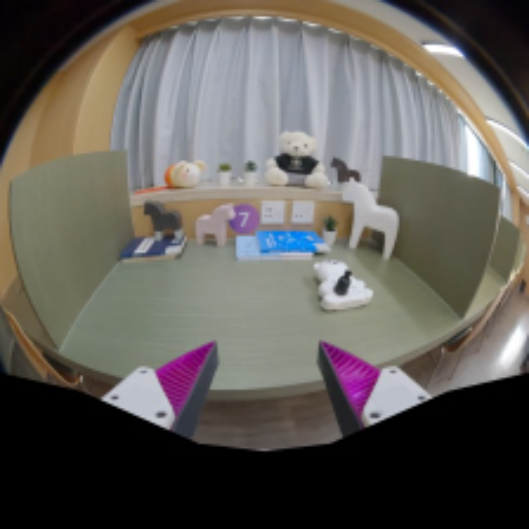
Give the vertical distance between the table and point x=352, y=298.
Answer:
Point x=352, y=298 is 3.1 cm above the table.
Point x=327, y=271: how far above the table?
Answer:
Measured up from the table, point x=327, y=271 is at 5.3 cm.
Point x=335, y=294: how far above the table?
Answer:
Relative to the table, the height of point x=335, y=294 is 3.5 cm.
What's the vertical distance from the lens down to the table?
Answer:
The camera is 30.4 cm above the table.
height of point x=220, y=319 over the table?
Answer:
Measured up from the table, point x=220, y=319 is at 0.0 cm.
